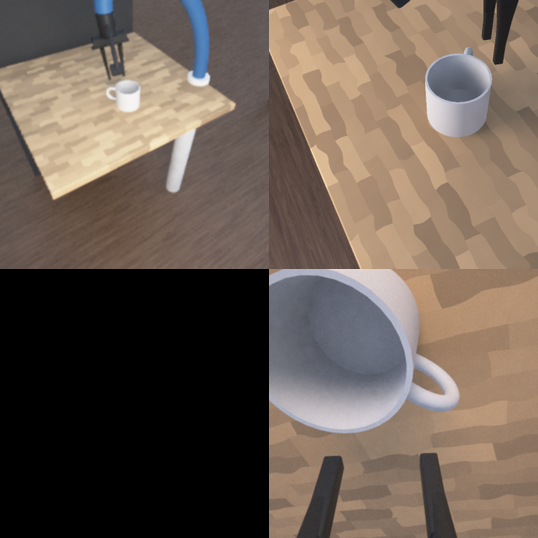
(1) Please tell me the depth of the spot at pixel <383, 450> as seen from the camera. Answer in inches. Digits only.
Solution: 9.9
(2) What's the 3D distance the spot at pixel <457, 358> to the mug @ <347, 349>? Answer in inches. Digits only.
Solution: 3.4
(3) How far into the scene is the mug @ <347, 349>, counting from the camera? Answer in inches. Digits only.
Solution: 7.4
